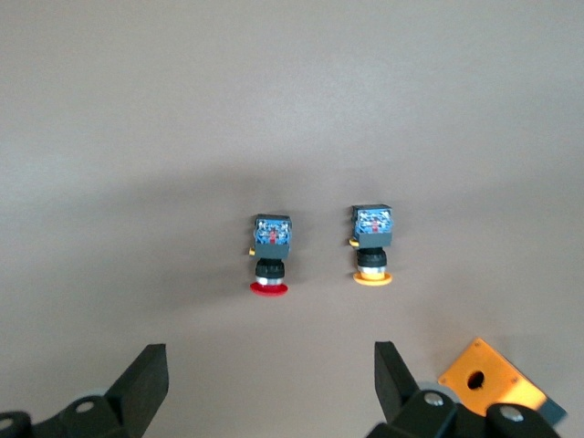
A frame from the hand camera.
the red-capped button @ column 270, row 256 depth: 0.34 m
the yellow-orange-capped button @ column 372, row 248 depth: 0.35 m
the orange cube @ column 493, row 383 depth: 0.35 m
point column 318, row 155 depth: 0.35 m
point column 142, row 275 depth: 0.36 m
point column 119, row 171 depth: 0.34 m
